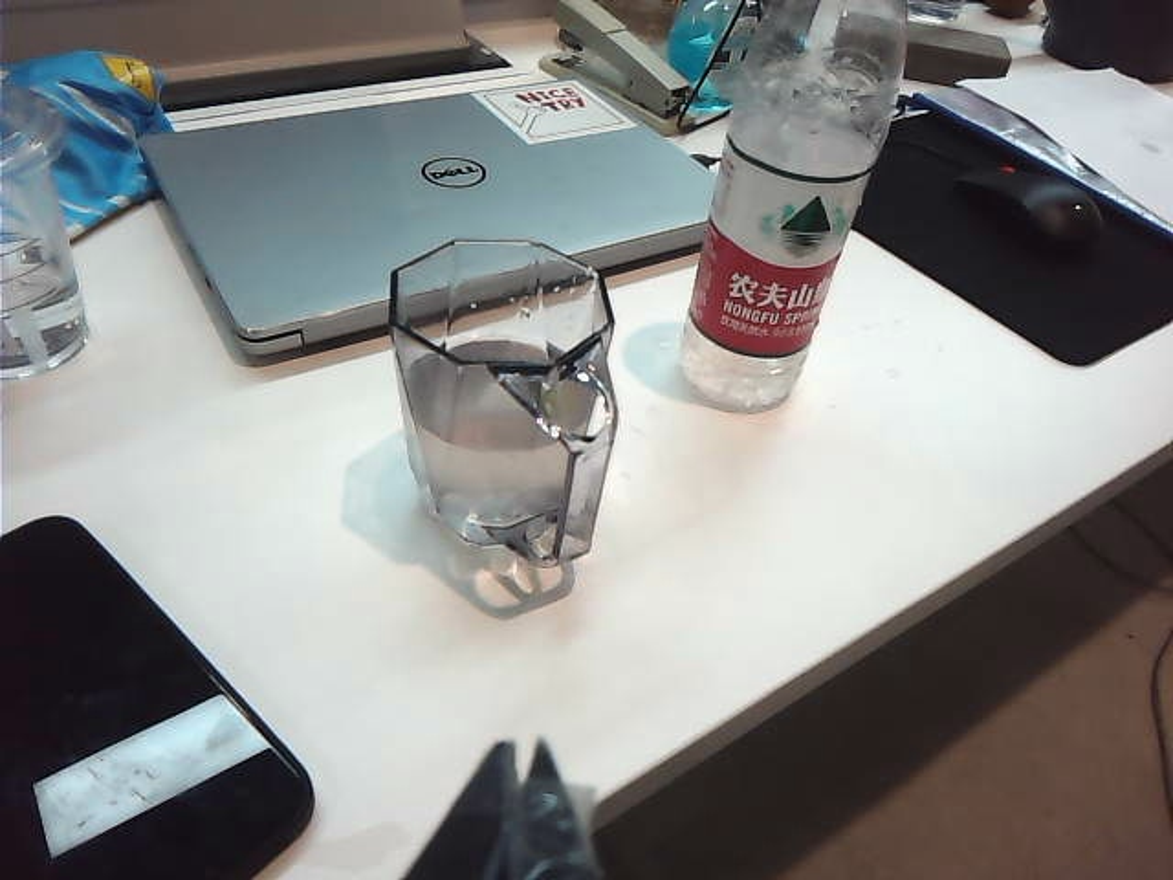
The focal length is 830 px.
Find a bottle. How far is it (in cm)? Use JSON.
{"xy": [825, 63], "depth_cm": 30.6}
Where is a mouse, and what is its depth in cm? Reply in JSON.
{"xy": [1045, 206], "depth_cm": 55.6}
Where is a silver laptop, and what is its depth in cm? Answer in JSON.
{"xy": [299, 211], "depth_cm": 47.2}
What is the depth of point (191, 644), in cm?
28.5
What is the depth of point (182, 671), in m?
0.277
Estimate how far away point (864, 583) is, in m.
0.346
